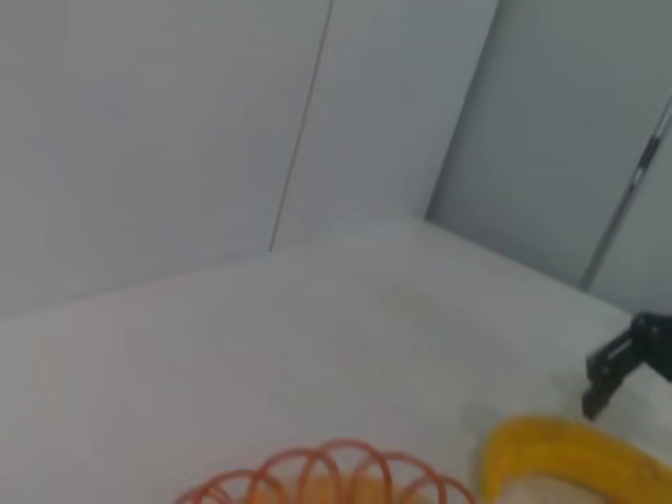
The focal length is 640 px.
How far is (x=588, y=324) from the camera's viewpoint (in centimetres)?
72.8

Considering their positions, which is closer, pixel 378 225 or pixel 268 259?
pixel 268 259

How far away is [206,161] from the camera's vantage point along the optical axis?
53.8cm

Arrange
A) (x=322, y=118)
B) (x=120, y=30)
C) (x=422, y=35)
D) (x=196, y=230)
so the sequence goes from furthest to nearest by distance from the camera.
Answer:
(x=422, y=35)
(x=322, y=118)
(x=196, y=230)
(x=120, y=30)

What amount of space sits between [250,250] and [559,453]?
1.128 ft

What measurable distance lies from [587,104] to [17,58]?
0.696 meters

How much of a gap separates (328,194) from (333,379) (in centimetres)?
29.2

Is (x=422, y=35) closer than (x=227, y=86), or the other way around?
(x=227, y=86)

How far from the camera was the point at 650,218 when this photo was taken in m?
0.811

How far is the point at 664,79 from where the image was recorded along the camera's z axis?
2.560 ft

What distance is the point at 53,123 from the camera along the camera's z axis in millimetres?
408

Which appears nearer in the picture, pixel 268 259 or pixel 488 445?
pixel 488 445

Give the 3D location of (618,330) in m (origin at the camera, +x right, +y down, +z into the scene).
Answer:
(0.332, 0.086, 0.740)

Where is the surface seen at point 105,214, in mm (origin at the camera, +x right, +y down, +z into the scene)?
(-165, -30, 475)

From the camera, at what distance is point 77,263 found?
47.4cm

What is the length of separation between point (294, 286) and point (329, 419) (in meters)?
0.198

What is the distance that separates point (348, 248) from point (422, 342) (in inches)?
7.86

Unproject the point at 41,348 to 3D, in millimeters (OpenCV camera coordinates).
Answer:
(-189, 61, 425)

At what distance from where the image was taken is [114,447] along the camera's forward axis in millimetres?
361

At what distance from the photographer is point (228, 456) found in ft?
1.243

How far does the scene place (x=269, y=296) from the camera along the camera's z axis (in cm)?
58.0

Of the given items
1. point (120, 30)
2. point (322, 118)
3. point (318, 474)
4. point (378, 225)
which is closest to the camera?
point (318, 474)

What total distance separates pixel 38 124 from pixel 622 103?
69.3 centimetres
